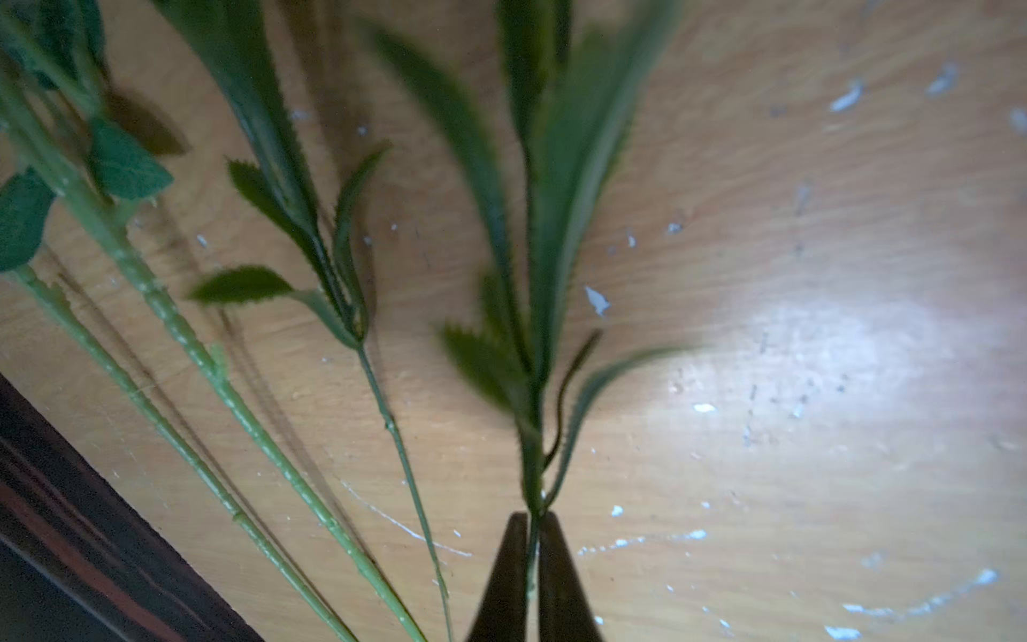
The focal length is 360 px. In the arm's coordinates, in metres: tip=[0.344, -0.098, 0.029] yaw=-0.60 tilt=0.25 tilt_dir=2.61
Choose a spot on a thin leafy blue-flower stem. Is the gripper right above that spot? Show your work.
Thin leafy blue-flower stem: pixel (530, 467)
Where the gripper would land: (541, 468)
Gap right in the picture ≈ -0.003 m
Gap up in the picture ≈ -0.001 m
Picture right, in the arm's axes = (cos(yaw), sin(yaw)) = (cos(-0.60), sin(-0.60)) = (0.825, -0.565)
Picture up, in the arm's axes = (-sin(yaw), cos(yaw)) = (0.565, 0.825)
Move = gap right × picture right + gap up × picture up = -0.003 × (0.825, -0.565) + (-0.001) × (0.565, 0.825) = (-0.003, 0.001) m
New position = tip + move = (0.344, -0.098) + (-0.003, 0.001) = (0.341, -0.097) m
Length of the move = √((-0.003)² + 0.001²) = 0.003 m
Lined up (within 0.02 m)? 0.003 < 0.02, so yes
